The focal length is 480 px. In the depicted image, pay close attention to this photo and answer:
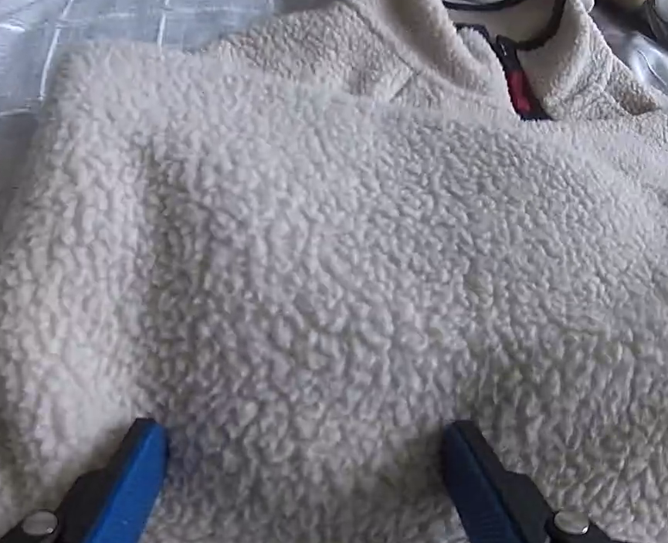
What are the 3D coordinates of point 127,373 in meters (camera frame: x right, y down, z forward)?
(-0.052, 0.025, 0.110)

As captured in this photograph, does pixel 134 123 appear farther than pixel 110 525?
Yes

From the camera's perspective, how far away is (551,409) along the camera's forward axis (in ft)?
0.37

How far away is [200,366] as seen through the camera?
0.11 meters

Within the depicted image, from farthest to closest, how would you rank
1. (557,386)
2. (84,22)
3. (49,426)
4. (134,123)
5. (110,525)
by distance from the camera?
(84,22)
(134,123)
(557,386)
(49,426)
(110,525)

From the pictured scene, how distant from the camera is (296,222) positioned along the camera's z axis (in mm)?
131

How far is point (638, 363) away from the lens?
4.63 inches

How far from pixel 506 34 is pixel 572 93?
0.07 meters

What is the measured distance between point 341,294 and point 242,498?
0.06 metres

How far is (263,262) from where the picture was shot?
0.401 feet

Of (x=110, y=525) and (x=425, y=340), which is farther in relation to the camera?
(x=425, y=340)

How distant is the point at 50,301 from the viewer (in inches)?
4.07

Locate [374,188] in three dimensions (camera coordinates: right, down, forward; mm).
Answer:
(13, -26, 147)

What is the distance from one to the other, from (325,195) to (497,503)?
9.6cm

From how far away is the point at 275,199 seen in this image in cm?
13.4

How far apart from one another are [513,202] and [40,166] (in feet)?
0.50

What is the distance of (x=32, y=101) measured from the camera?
22.7cm

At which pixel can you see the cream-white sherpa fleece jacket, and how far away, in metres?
(321,252), 0.128 metres
